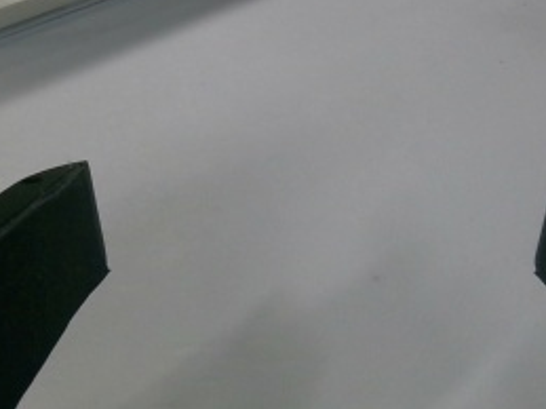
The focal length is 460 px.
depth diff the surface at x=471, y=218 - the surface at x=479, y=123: -2.8 cm
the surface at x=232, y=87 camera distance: 20.6 cm
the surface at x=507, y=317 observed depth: 14.5 cm
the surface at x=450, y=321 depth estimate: 14.5 cm
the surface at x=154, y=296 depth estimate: 14.9 cm
